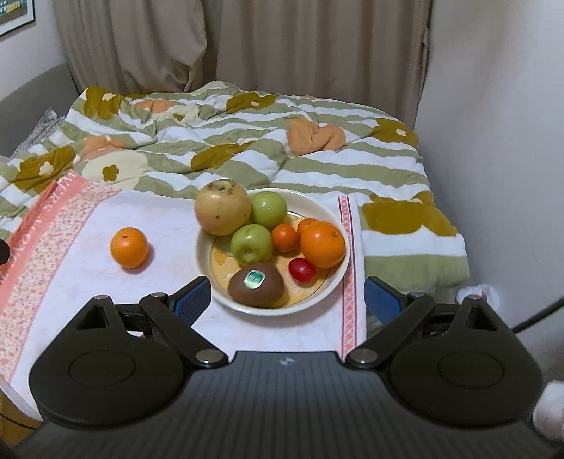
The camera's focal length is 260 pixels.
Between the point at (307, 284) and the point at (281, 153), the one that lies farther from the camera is the point at (281, 153).
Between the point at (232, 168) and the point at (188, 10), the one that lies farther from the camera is the point at (188, 10).
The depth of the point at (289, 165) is 33.1 inches.
